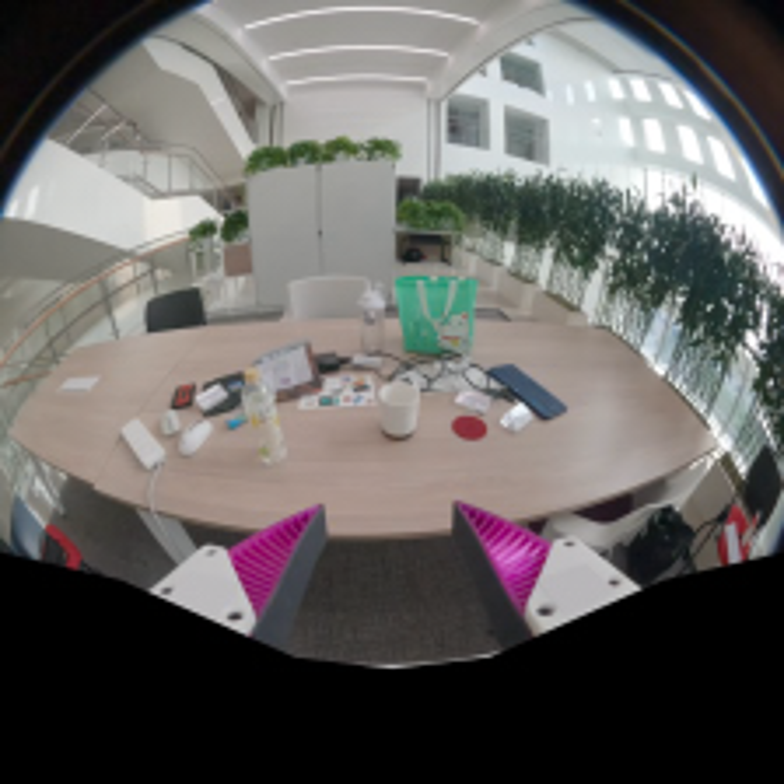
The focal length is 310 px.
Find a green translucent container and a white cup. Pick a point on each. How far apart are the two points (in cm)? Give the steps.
Green translucent container: at (435, 316), depth ≈ 97.9 cm
White cup: at (397, 421), depth ≈ 68.2 cm
Gap in the image plane ≈ 33.8 cm
Depth gap = 97.9 − 68.2 = 29.7 cm
Total distance = √(gap in the image plane² + depth gap²) = √(33.8² + 29.7²) = 45.0 cm
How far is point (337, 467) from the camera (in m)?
0.638
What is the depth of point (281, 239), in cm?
293.0
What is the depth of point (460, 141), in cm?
598.4
